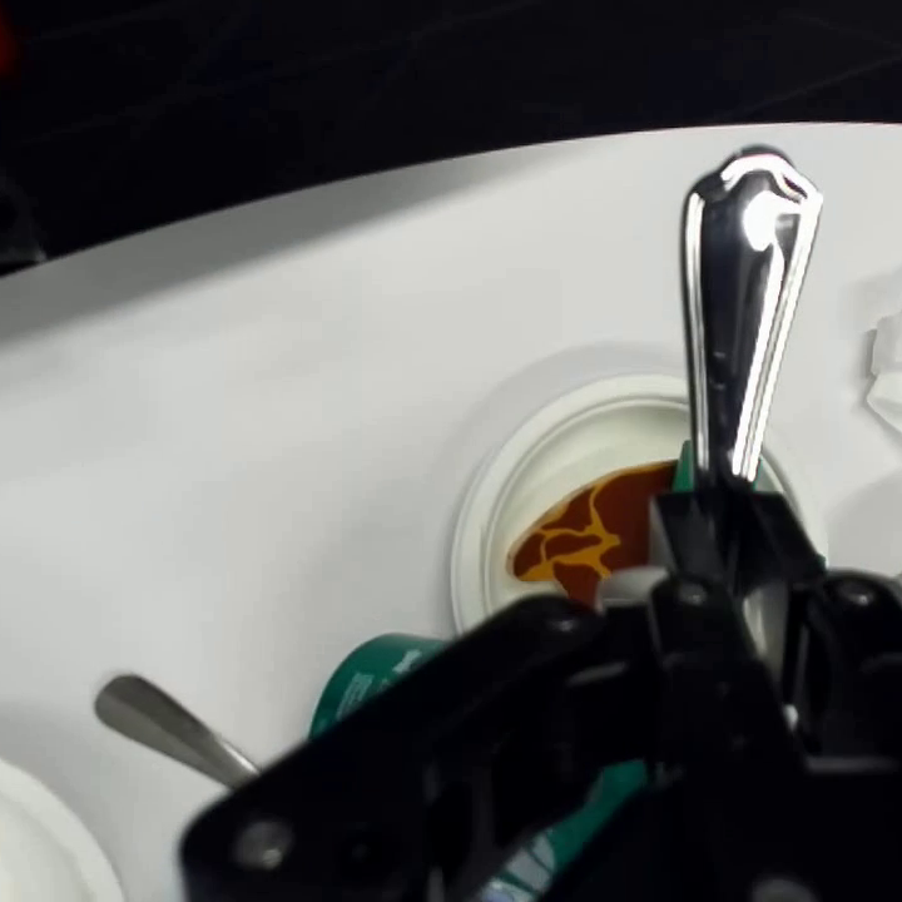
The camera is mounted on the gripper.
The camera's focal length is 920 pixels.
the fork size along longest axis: 53 millimeters
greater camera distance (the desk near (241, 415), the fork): the desk
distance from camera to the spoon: 316 millimeters
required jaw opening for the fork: 19 millimeters
